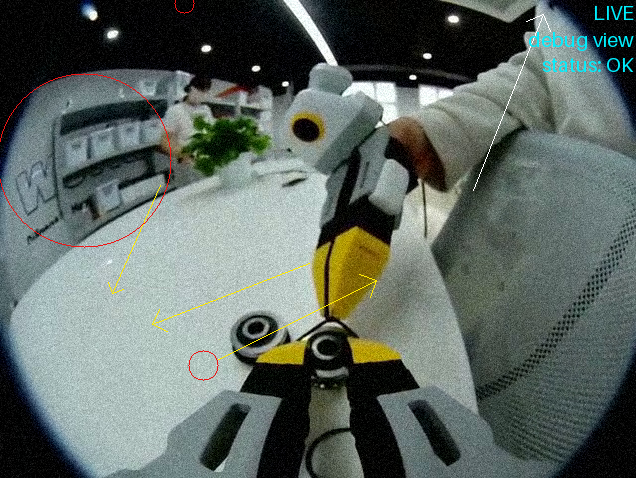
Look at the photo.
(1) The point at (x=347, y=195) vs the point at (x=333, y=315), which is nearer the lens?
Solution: I'd say the point at (x=333, y=315).
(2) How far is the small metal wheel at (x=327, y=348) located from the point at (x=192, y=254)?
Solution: Close to 26.8 centimetres.
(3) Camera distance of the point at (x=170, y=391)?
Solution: Roughly 9.7 centimetres from the viewpoint.
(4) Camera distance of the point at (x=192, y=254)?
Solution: That's 28.3 centimetres.
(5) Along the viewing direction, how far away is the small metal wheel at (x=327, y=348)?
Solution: 11.8 centimetres, roughly.
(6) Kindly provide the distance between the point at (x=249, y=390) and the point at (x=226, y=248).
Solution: I get 26.4 centimetres.
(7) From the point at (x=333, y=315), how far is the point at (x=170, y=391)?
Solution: Roughly 13.8 centimetres.
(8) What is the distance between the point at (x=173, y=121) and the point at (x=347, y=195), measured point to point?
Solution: The distance is about 157.4 centimetres.
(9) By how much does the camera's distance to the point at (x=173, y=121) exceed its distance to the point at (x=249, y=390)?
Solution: Something like 93.7 centimetres.
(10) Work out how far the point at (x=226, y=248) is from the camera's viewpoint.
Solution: Approximately 29.4 centimetres.
